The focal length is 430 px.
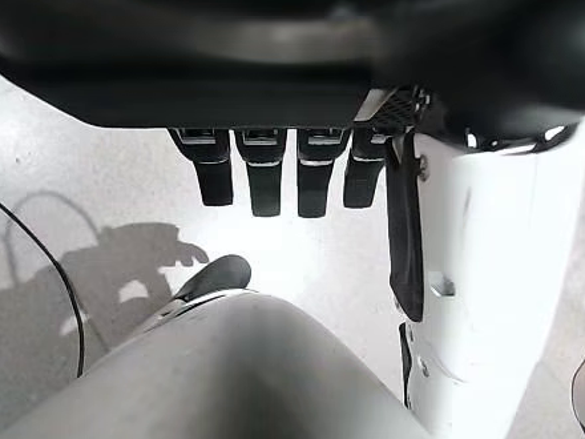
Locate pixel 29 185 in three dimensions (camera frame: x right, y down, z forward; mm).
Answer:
(-328, -42, 545)

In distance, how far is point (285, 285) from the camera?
589 mm

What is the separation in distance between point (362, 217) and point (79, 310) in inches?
15.50

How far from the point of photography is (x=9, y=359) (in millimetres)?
522

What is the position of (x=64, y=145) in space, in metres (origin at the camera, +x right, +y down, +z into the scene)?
(-0.290, -0.093, 0.558)

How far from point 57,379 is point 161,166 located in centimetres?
29.8

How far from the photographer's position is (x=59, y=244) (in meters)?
0.544

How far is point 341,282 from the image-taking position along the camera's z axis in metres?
0.602

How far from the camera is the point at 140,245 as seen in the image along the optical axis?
561 mm

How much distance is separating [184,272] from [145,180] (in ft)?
0.427

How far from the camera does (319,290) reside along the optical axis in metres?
0.596

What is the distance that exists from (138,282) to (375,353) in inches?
13.24

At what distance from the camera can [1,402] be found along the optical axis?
51.7 centimetres

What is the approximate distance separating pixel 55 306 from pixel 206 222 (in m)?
0.214

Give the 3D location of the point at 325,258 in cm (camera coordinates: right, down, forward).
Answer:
(4.5, 5.5, 60.1)

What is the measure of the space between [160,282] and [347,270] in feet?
0.835

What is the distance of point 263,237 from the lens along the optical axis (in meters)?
0.590

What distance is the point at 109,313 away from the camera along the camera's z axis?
548 mm
